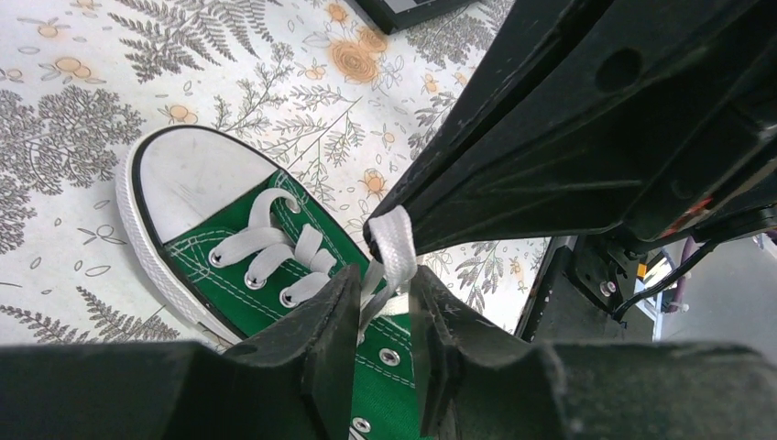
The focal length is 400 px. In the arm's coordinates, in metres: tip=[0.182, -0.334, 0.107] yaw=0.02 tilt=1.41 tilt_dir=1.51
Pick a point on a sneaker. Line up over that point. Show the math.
Sneaker: at (201, 188)
Spot straight below the gripper: (384, 273)
Offset right in the picture ~ -0.071 m
Offset up in the picture ~ 0.047 m
Picture right, in the arm's axes = (cos(yaw), sin(yaw)) = (cos(0.02), sin(0.02)) = (1.000, 0.020)
Picture up, in the arm's axes = (-sin(yaw), cos(yaw)) = (-0.020, 1.000)
Move = offset right * picture right + offset up * picture up = -0.071 * (1.000, 0.020) + 0.047 * (-0.020, 1.000) = (-0.072, 0.046) m
New position = tip + move = (0.182, -0.334) + (-0.072, 0.046) = (0.110, -0.288) m
Length of the move = sqrt((-0.072)**2 + 0.046**2) = 0.085 m
Lined up before the move (within 0.02 m)? 0.085 >= 0.02, so no
